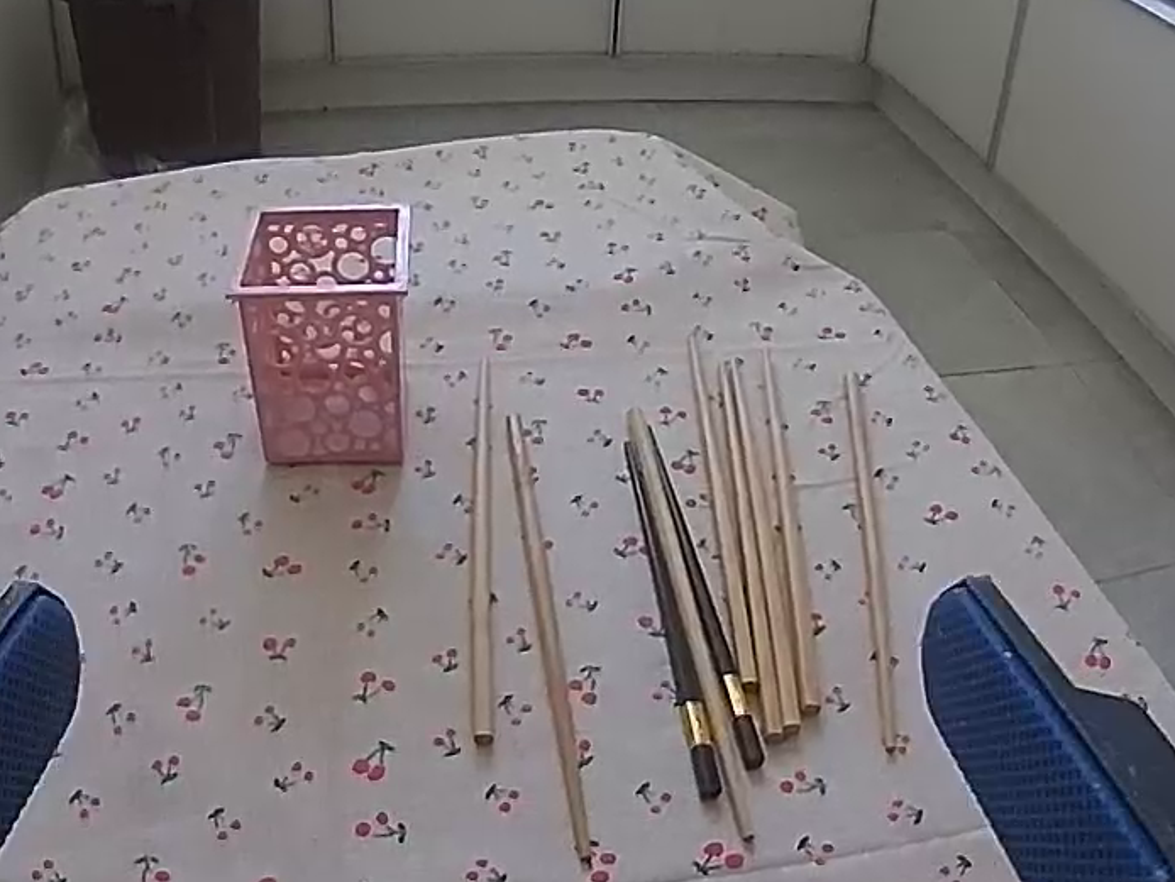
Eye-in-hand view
<question>Suppose a toy car drives from the dark bin @ (165, 43) straight to the photo's right side. Does it have to cross the middle of the photo?</question>
<answer>yes</answer>
<question>Suppose the right side of the image were blacked out. Would the pink perforated holder @ (325, 356) be hidden?</question>
<answer>no</answer>
